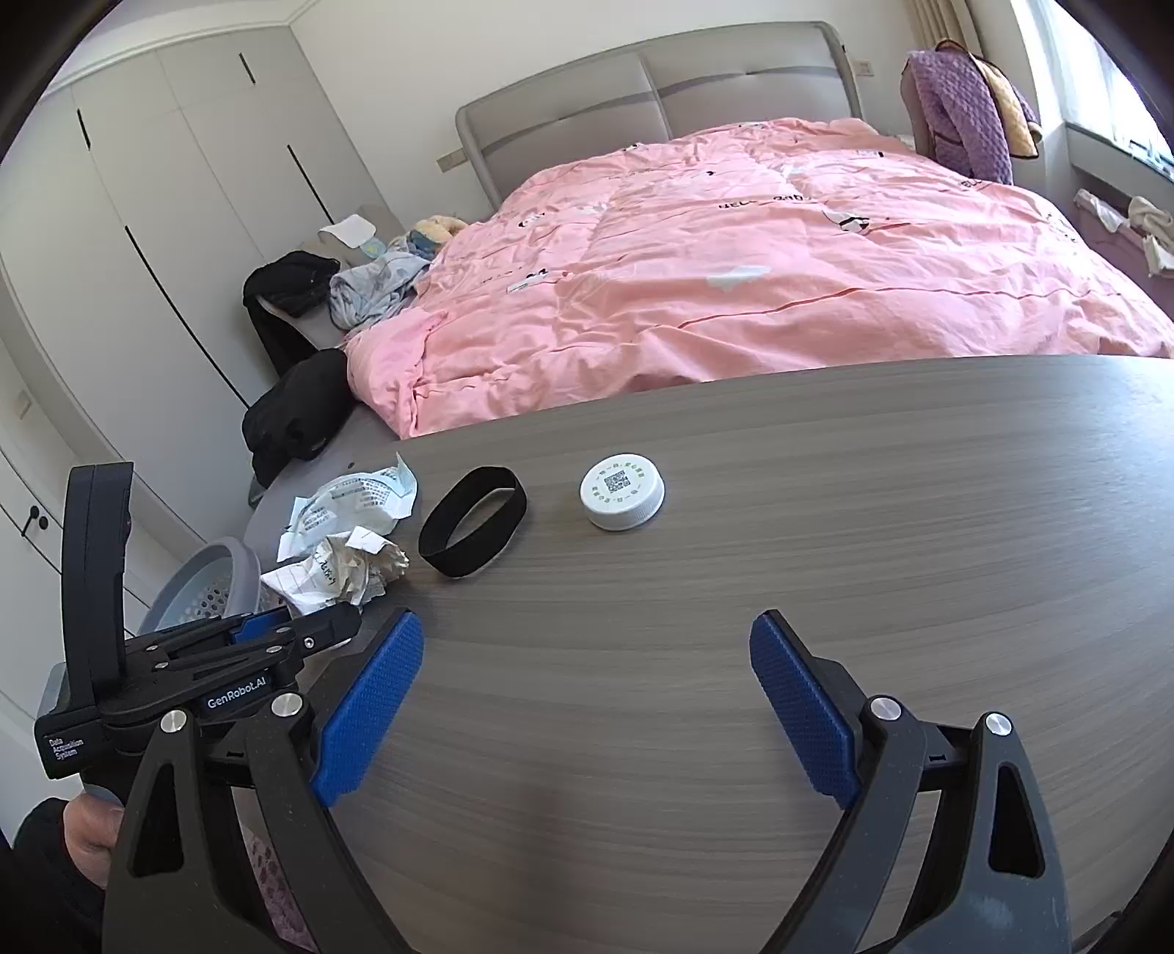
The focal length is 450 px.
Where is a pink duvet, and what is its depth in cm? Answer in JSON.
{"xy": [789, 243], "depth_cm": 52.9}
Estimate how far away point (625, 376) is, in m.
0.448
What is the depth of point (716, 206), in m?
0.757
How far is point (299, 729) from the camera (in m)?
0.062
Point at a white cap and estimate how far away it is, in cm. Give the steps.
Position in the image: (621, 492)
Endpoints: (586, 508), (660, 475)
Span in pixels = √((660 - 586)² + (508 - 475)²) = 81 px
Physical span ≈ 3.7 cm
Depth = focal length × physical span / span in pixels = 450 × 3.7 / 81 = 20.6 cm
